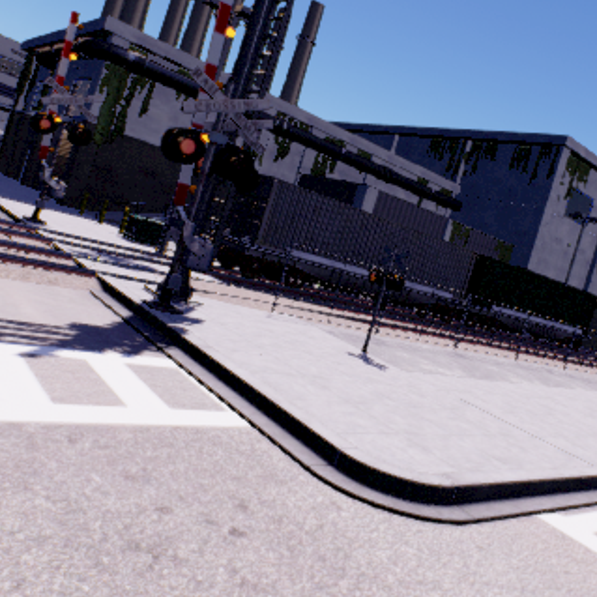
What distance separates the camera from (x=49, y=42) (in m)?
43.8

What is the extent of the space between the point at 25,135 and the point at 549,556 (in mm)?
50224

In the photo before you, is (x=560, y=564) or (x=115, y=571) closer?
(x=115, y=571)

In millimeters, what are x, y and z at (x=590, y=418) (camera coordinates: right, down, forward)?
(7617, 3120, 14735)

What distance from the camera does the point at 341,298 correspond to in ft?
84.8

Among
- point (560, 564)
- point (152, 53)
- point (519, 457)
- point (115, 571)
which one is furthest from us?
point (152, 53)

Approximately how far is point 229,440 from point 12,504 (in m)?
2.82

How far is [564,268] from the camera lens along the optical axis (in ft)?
158

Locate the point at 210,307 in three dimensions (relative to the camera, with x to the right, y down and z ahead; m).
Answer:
(-2.03, 0.18, 15.41)

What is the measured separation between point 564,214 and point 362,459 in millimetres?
45459

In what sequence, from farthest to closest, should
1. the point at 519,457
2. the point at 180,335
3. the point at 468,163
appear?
the point at 468,163, the point at 180,335, the point at 519,457

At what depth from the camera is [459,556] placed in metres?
6.09

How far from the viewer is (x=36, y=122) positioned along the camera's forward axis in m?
22.4

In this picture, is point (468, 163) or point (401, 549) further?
point (468, 163)

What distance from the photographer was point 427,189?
48710mm

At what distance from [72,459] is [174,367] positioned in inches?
160

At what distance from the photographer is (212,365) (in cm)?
1037

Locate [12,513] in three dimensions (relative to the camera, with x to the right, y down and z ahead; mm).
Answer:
(-2101, 1608, 5112)

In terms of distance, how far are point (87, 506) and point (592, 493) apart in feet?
24.6

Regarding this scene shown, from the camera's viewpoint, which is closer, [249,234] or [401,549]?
[401,549]

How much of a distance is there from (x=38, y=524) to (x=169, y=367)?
5.19 metres

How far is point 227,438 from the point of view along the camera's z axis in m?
7.75

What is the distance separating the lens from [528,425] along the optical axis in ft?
38.7
